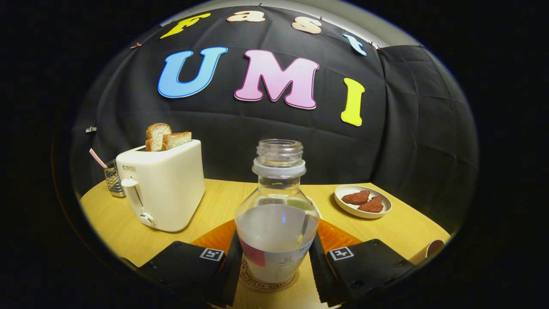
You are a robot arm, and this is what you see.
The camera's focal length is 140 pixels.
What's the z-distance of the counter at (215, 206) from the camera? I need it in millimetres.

about 297 millimetres

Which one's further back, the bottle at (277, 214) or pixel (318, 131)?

pixel (318, 131)

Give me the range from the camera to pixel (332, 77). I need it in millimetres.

about 533 millimetres

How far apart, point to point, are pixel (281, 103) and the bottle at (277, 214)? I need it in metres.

about 0.51 metres

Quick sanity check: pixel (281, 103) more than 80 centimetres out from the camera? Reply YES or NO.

NO

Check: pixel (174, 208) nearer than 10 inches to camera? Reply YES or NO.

YES

